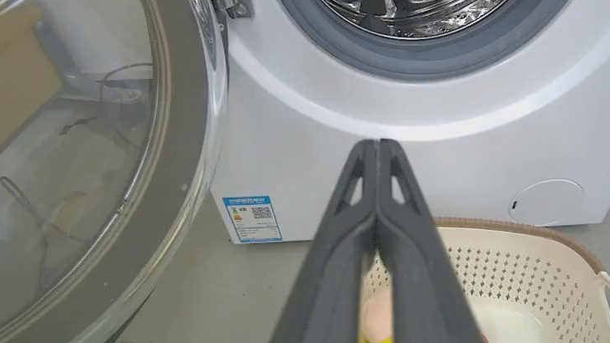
What's the 3D distance the point at (189, 342) to the point at (588, 203)? A rough figure will do.
approx 630 mm
What's the 3D distance the point at (84, 325) to the point at (88, 340)? A rough figure will do.
approx 12 mm
What's the 3D distance the point at (66, 85) to the point at (563, 322)? A rough figure will do.
approx 590 mm
Work out how far the point at (66, 85) is from the camera's viewpoint. A rough figure will do.
307 mm.
